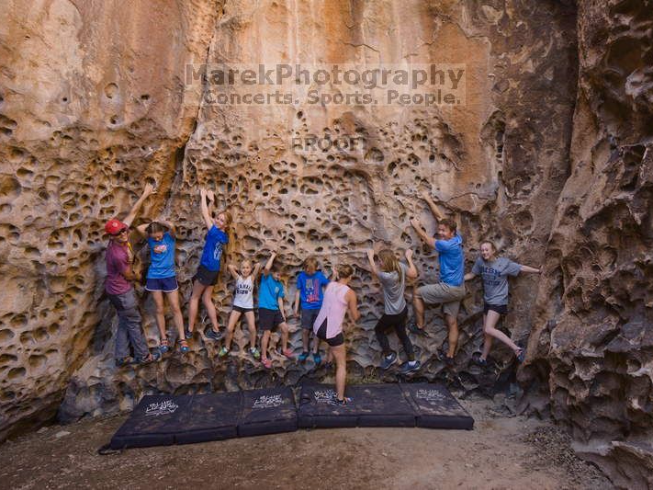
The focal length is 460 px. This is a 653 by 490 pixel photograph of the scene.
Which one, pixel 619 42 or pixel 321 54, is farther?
pixel 321 54

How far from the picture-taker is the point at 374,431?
4173 mm

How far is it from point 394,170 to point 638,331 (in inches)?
111

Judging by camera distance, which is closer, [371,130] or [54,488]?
[54,488]

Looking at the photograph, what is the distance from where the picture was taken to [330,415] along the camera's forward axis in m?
4.27

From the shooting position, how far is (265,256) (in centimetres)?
515

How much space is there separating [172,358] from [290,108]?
306 cm

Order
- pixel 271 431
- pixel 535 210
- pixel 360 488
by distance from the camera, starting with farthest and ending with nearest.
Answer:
pixel 535 210 → pixel 271 431 → pixel 360 488

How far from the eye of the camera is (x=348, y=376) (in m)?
5.22

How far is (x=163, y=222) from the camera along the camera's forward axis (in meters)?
4.94

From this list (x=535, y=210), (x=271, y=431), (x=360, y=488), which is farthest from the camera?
(x=535, y=210)

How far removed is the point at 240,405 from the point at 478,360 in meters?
2.57

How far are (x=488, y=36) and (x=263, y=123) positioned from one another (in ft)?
8.87

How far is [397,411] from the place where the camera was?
4.33 meters

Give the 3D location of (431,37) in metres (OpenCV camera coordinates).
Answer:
(1.20, -2.38, 5.30)

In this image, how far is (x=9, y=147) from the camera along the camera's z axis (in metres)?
4.12

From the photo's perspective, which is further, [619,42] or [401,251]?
[401,251]

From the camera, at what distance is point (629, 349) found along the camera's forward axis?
3443mm

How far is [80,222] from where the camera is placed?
458 centimetres

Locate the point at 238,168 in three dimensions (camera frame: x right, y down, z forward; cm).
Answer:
(-97, -84, 511)

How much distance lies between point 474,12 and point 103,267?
4.91 m

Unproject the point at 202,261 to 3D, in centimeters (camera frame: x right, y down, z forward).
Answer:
(-129, 17, 480)

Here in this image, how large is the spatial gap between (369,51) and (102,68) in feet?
9.43
